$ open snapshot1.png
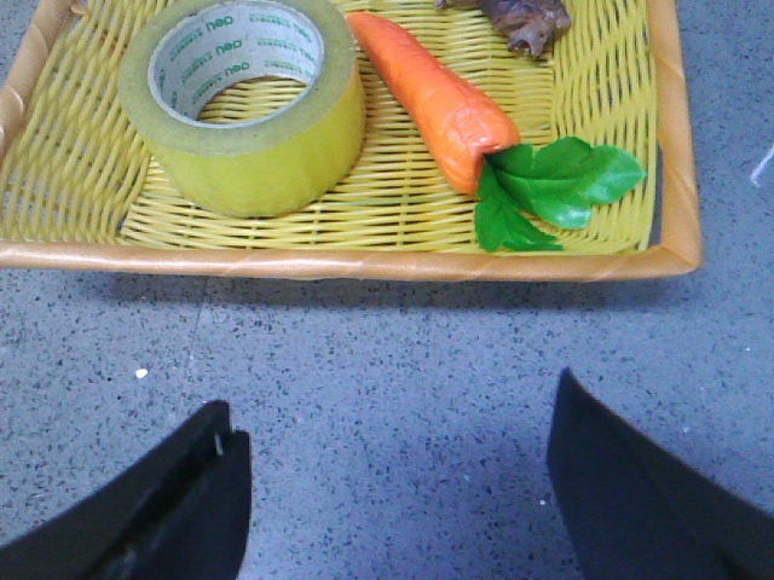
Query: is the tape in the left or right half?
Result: left
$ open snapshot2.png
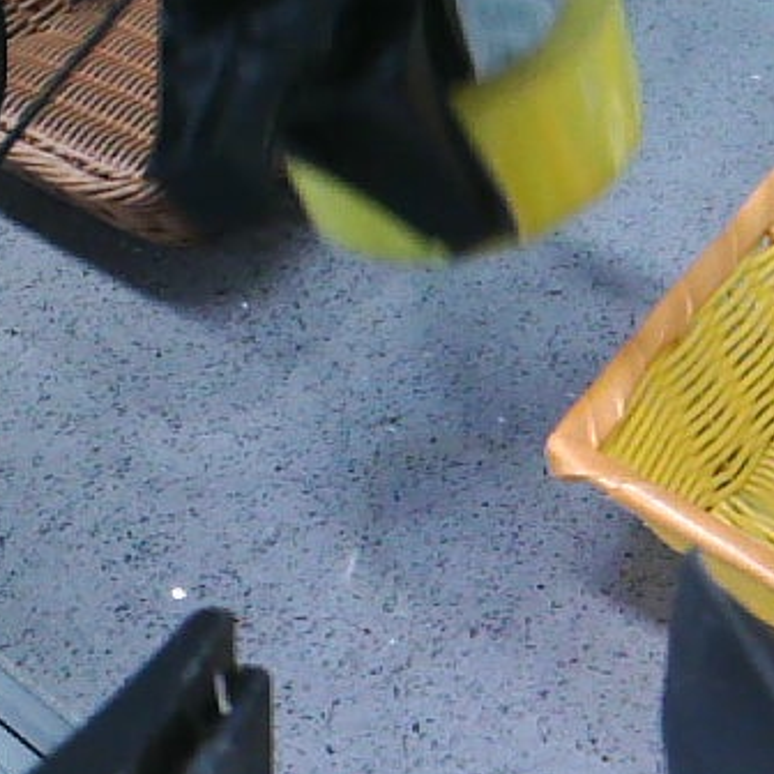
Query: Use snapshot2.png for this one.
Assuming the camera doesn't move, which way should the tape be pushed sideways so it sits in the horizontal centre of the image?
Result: left
